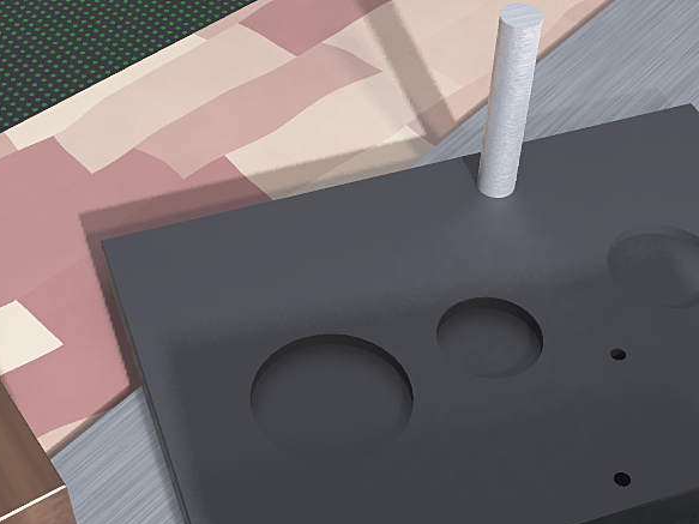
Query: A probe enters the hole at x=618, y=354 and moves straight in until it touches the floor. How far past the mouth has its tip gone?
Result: 0.3 cm.
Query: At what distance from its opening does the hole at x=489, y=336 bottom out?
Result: 0.5 cm.
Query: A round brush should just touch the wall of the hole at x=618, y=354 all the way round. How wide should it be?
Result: 0.4 cm.
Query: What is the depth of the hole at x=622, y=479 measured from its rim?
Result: 0.5 cm.
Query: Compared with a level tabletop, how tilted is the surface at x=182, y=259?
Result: 0 degrees.
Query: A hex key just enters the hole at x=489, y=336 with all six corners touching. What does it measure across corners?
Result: 2.8 cm.
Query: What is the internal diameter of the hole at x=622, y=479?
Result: 0.4 cm.
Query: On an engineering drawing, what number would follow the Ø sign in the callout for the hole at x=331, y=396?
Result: 4.2 cm.
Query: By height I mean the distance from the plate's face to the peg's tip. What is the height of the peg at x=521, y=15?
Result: 6.0 cm.
